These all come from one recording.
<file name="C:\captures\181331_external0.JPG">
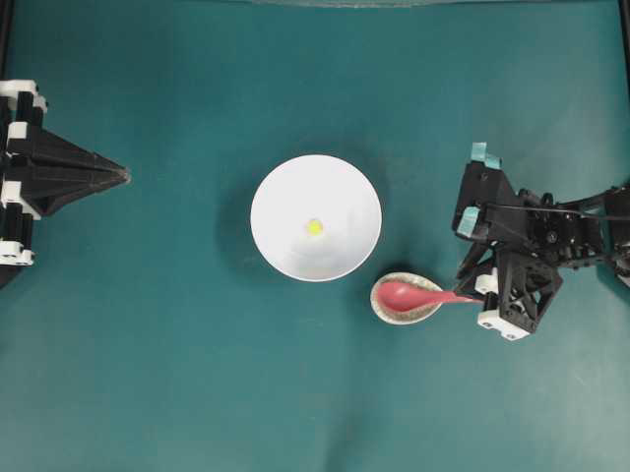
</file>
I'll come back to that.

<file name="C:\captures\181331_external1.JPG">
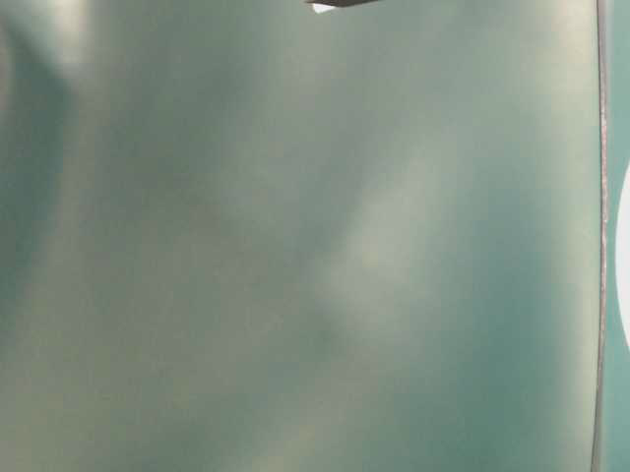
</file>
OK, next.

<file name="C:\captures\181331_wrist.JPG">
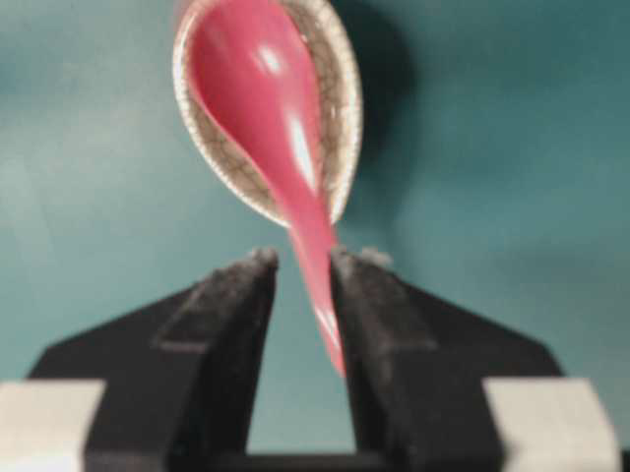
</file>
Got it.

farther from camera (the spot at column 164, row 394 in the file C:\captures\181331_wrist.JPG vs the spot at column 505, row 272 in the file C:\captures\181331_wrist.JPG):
the spot at column 505, row 272 in the file C:\captures\181331_wrist.JPG
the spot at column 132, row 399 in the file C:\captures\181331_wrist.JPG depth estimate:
76mm
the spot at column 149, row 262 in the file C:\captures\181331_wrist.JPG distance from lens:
255mm
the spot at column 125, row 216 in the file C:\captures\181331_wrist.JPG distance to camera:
254mm
